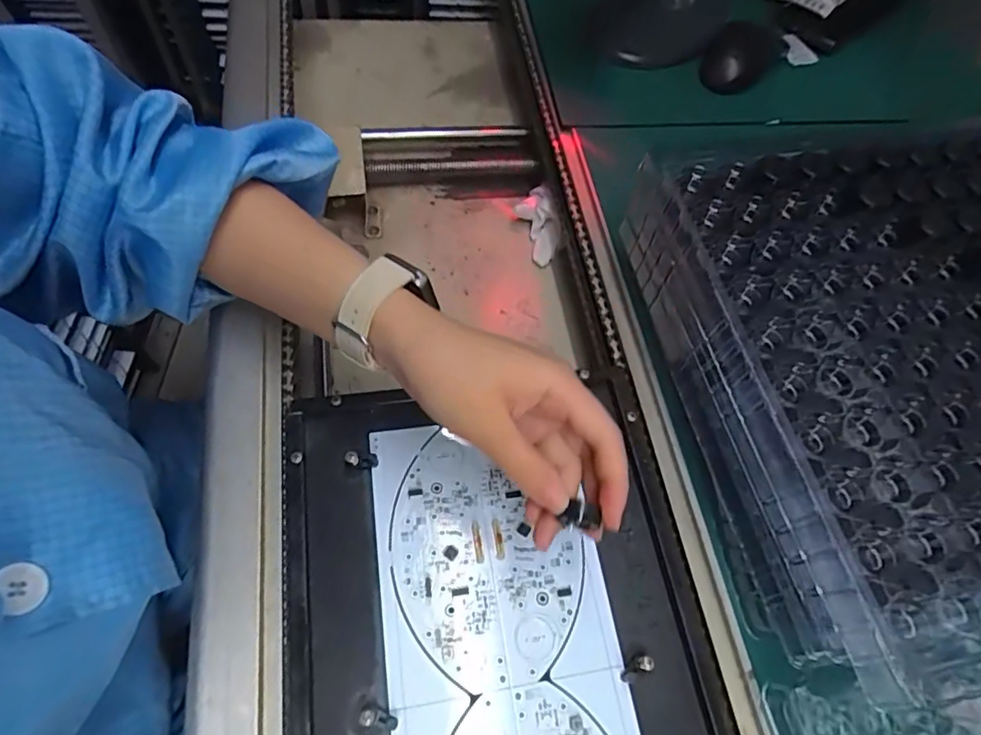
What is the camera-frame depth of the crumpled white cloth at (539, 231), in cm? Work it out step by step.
Edges: (527, 194), (553, 257)
Actual span parallel to the image plane ~ 6.9 cm
Span in the image = sqrt((553 - 527)**2 + (257 - 194)**2) = 68 px
Focal length ~ 560 px
Depth = focal length * actual span / span in the image = 560 * 6.9 / 68 = 56.8 cm
